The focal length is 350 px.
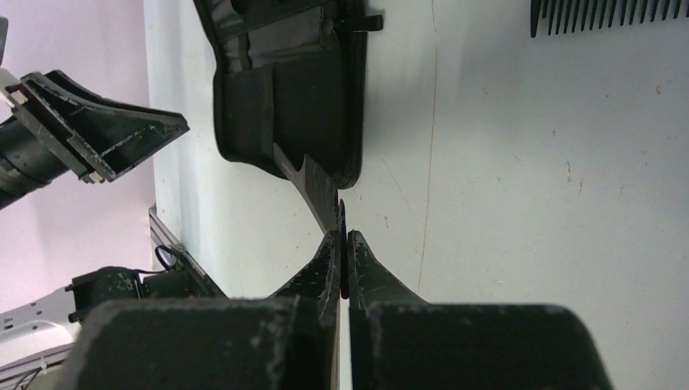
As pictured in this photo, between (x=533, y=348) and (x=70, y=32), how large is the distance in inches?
33.40

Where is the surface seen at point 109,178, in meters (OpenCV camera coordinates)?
(-0.215, -0.016, 0.312)

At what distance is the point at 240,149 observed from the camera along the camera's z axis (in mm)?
351

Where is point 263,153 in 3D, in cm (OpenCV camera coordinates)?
(-7.5, -3.8, 31.3)

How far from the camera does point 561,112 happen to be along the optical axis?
0.449ft

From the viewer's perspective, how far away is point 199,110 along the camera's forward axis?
459 millimetres

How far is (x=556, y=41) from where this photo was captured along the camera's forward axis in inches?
5.34

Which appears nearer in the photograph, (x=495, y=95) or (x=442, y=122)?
(x=495, y=95)

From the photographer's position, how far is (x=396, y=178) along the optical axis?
0.684 ft

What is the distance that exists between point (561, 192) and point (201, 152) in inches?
17.41

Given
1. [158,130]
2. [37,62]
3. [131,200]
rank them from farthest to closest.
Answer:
[131,200]
[37,62]
[158,130]

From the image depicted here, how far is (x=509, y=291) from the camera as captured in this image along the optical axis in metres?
0.162

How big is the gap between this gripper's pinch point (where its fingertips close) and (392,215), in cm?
7.1

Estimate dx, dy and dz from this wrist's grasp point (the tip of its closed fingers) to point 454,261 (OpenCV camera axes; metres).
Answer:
(0.057, 0.017, 0.034)

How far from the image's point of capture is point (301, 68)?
0.253 metres

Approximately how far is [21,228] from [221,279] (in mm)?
486

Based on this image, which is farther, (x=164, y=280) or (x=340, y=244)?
(x=164, y=280)

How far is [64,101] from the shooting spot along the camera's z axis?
28.5 centimetres

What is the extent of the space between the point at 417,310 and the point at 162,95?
67.7cm

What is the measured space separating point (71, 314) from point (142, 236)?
37.7cm

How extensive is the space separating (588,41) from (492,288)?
0.365 ft

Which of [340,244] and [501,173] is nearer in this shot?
[340,244]

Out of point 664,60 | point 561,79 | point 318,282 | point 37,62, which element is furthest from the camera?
point 37,62

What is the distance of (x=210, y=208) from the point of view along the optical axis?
467 millimetres

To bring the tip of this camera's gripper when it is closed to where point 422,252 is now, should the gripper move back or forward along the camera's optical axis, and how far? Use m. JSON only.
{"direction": "forward", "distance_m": 0.050}

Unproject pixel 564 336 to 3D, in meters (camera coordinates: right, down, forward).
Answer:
(0.020, 0.013, 0.032)

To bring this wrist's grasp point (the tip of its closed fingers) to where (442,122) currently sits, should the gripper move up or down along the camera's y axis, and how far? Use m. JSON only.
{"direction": "up", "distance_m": 0.055}
